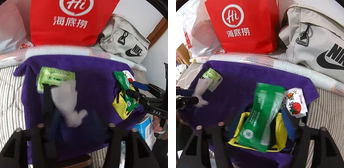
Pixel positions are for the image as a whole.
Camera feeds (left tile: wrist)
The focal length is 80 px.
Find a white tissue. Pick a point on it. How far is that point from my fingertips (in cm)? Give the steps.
Where the fingertips would meet: at (76, 110), depth ≈ 13.1 cm
White tissue: at (67, 101), depth ≈ 13.2 cm
Ahead = object depth - fingertip depth = 13.2 - 13.1 = 0.1 cm
Right of the fingertips ≈ -1.5 cm
Down from the fingertips ≈ -1.4 cm
Straight-line distance = √(ahead² + right² + down²) = √(0.1² + (-1.5)² + (-1.4)²) = 2.1 cm
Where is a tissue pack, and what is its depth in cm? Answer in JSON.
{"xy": [54, 78], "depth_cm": 14.9}
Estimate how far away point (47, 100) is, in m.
0.125
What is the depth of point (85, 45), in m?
0.254
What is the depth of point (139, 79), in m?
0.329
